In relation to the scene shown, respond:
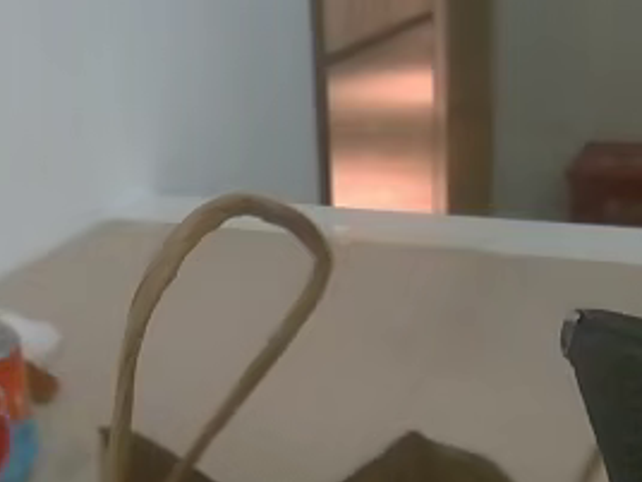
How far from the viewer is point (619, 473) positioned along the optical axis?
99mm

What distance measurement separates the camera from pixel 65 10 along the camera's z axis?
0.835m

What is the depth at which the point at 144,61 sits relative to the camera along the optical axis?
0.947 meters

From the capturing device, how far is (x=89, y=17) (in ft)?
2.839

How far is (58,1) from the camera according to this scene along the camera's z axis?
82.7 cm
